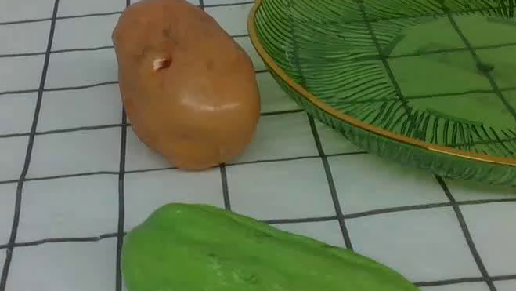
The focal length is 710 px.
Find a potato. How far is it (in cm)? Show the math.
Position in the image: (188, 81)
Edges: (120, 94), (253, 68)
Size in pixels = sqrt((253 - 120)**2 + (94 - 68)**2) = 136 px
Real size ~ 6.2 cm
Depth = focal length * real size / size in pixels = 710 * 6.2 / 136 = 32.4 cm
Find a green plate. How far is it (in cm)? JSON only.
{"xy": [314, 73], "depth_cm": 38.3}
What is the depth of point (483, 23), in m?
0.412
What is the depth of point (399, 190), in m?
0.316
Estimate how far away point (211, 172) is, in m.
0.334
